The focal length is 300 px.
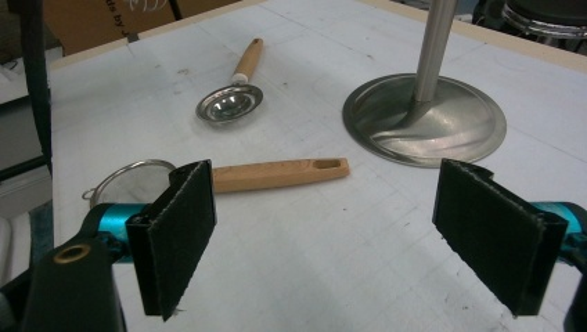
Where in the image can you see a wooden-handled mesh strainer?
(277, 173)

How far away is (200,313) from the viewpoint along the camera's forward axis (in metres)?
0.181

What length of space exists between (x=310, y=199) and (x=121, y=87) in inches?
13.02

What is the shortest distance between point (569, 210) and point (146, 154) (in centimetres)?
31.3

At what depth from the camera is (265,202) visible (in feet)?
0.778

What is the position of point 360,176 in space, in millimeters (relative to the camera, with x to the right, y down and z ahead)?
(55, 8, 244)

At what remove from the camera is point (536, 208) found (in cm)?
6.8

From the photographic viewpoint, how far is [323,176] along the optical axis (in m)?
0.238

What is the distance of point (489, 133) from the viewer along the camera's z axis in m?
0.253

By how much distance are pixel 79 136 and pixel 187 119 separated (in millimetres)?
125

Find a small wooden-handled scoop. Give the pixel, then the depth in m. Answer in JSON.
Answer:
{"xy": [231, 100], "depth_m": 0.329}

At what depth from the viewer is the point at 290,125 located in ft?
0.999

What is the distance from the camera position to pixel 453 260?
18.4cm

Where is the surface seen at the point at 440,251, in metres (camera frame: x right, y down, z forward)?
(0.094, 0.054, 0.190)

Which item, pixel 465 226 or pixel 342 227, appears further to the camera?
pixel 342 227

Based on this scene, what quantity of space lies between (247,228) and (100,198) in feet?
0.456

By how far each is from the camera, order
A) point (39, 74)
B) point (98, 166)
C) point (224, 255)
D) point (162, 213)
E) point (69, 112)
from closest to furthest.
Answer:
point (162, 213)
point (224, 255)
point (98, 166)
point (39, 74)
point (69, 112)

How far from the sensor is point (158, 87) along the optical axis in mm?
394

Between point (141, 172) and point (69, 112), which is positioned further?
point (69, 112)
